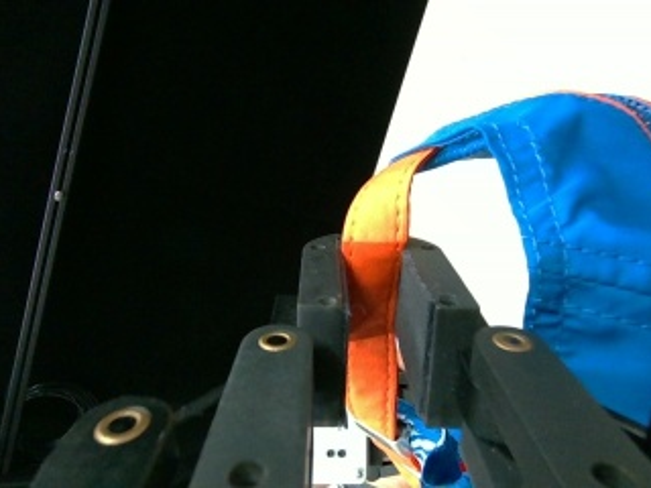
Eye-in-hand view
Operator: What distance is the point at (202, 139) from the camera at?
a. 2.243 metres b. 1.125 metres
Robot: b
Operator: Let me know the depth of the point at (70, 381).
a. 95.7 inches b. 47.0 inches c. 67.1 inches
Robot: b
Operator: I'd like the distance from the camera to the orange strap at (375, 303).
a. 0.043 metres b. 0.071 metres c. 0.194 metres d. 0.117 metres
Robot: d
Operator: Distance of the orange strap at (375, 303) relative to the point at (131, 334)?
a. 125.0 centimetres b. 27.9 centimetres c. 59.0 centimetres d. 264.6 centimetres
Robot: a
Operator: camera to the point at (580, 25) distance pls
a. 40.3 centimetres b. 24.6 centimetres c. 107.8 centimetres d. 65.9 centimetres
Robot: a
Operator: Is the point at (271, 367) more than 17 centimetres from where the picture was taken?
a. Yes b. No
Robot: b
